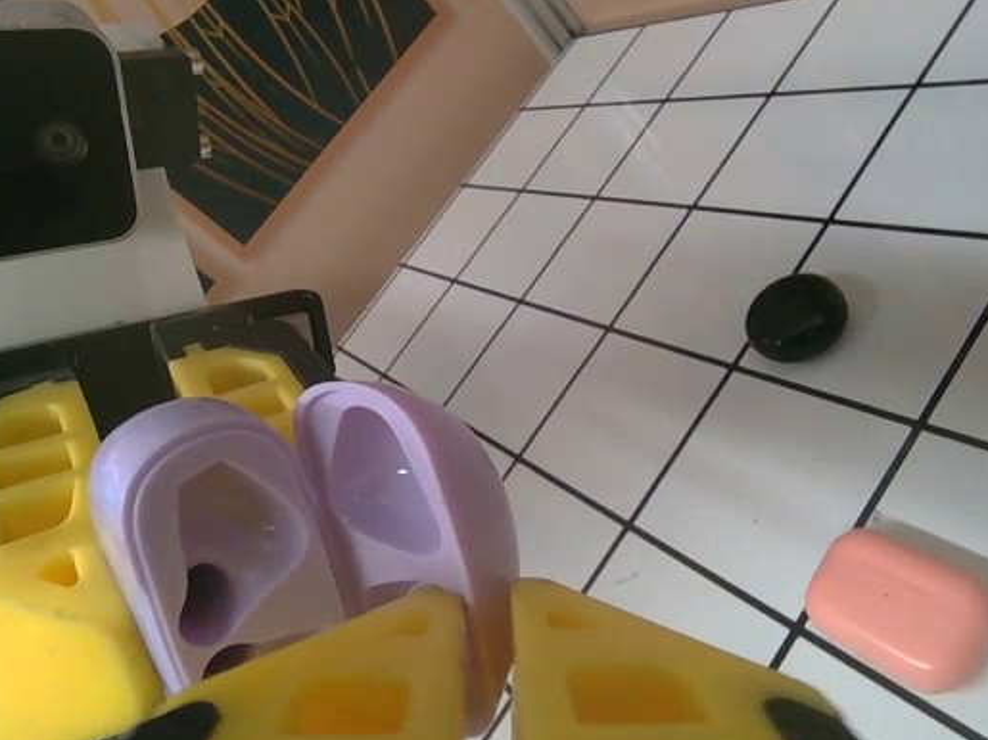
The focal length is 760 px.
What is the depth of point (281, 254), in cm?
74.3
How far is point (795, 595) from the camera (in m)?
0.31
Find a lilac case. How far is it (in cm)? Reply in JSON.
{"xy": [246, 545], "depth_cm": 9.1}
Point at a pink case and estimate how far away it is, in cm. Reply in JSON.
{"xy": [919, 618], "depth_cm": 25.8}
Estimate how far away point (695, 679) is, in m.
0.07
